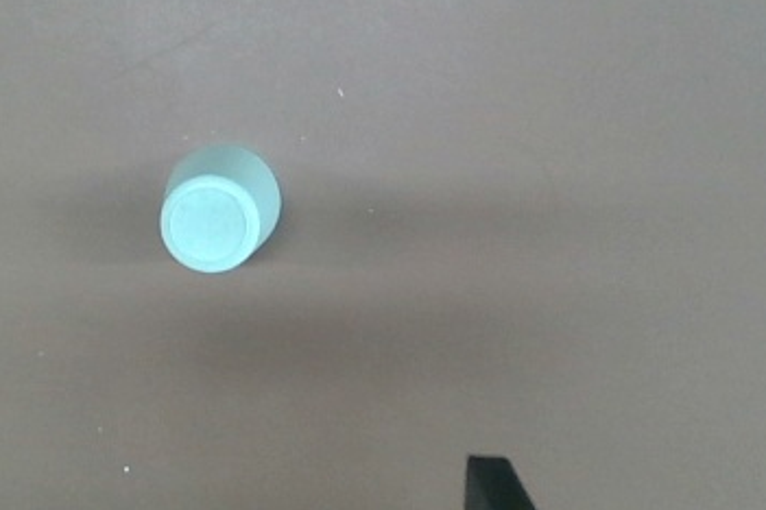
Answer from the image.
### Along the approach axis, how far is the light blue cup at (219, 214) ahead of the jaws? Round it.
roughly 12 inches

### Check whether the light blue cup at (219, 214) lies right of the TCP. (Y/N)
N

